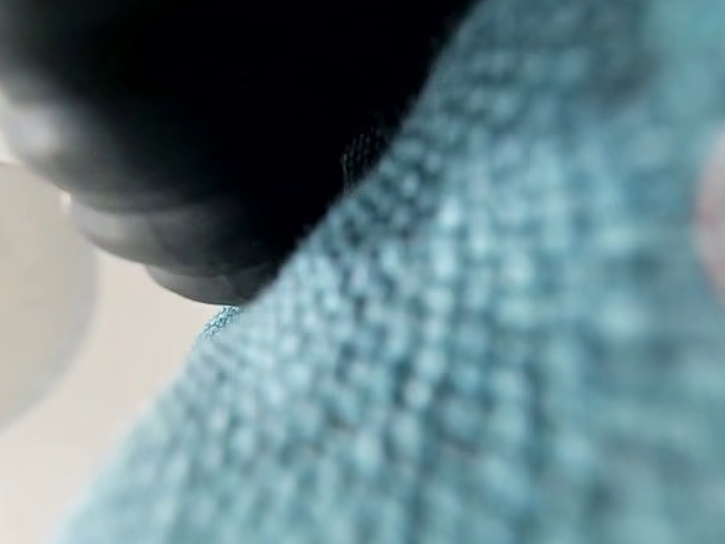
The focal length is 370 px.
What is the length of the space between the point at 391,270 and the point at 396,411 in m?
0.021

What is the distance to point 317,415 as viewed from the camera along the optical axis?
0.053 meters

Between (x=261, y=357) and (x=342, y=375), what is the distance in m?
0.014

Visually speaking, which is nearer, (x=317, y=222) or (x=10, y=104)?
(x=10, y=104)

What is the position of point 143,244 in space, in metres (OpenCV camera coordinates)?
(-0.034, -0.004, 0.059)

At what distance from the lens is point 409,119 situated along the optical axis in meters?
0.064

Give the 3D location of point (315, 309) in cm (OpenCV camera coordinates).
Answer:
(-0.7, 0.6, 6.0)

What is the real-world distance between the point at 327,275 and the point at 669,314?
4.7cm

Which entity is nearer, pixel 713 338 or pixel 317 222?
pixel 713 338

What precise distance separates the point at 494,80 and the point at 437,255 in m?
0.027

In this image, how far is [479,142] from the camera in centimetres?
5.8

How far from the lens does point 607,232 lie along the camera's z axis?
4.9cm

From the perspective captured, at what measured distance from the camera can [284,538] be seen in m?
0.046

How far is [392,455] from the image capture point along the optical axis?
0.049 meters

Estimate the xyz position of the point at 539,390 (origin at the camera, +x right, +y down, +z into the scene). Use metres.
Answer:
(0.025, 0.017, 0.052)

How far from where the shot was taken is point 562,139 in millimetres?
54

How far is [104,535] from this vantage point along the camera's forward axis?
0.197 ft

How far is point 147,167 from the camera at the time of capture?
4.8 cm

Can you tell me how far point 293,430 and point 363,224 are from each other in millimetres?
33

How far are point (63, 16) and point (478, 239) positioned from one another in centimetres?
5.2

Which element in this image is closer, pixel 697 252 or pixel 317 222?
pixel 697 252
